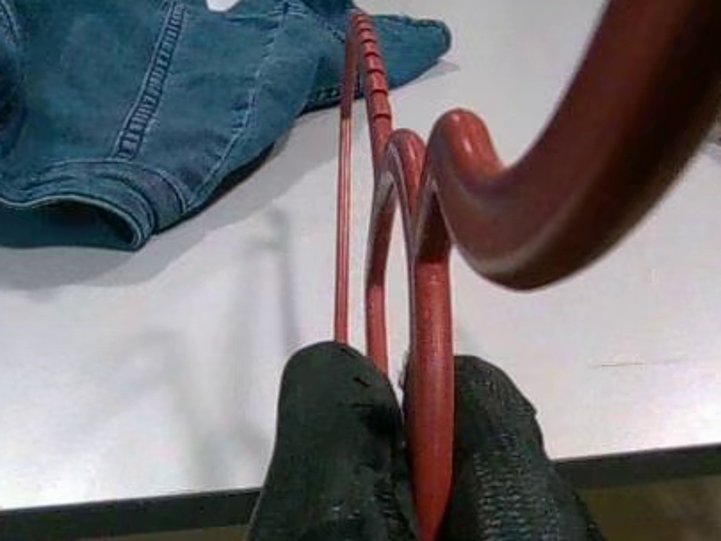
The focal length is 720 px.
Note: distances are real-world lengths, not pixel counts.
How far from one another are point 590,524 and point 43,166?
0.888 ft

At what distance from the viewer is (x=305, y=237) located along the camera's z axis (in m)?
0.304

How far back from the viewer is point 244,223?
31.0cm

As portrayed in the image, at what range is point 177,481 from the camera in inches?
7.55

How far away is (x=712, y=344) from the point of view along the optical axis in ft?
0.855

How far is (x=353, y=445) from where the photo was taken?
0.067 m

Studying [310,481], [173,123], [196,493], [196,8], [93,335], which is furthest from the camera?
[196,8]

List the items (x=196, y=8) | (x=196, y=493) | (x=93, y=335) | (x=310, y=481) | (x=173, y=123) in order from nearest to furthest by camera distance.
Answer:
(x=310, y=481) → (x=196, y=493) → (x=93, y=335) → (x=173, y=123) → (x=196, y=8)

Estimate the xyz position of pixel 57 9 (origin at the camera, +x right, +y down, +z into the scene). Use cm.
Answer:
(-14.7, -12.6, 35.5)

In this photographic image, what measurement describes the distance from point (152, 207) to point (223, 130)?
58mm

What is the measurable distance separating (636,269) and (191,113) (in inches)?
8.20

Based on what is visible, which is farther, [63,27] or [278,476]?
[63,27]

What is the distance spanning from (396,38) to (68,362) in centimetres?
34.9

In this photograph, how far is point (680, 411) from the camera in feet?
0.751

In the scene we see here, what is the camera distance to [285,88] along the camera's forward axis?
367mm

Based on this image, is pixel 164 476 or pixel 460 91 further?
pixel 460 91

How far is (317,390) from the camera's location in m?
0.076

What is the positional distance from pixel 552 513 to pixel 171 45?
1.226ft

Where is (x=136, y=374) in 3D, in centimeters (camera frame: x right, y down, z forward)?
(-7.1, 3.3, 22.6)

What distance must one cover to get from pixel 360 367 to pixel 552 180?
0.032 m

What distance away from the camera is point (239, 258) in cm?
28.7

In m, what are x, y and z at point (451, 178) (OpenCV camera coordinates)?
(0.009, -0.009, 0.069)

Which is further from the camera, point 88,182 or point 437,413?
point 88,182
